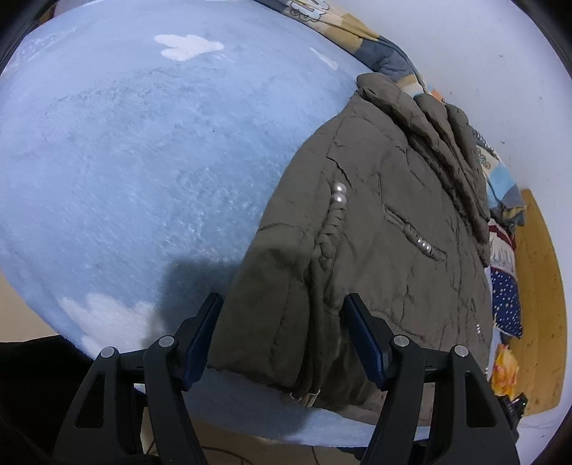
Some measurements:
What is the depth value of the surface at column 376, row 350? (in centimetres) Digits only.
6.7

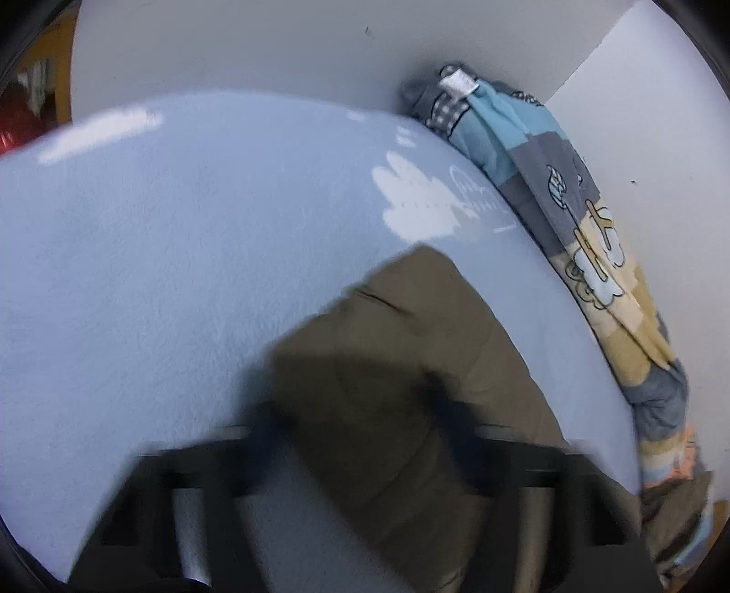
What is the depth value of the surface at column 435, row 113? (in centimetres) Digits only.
36.0

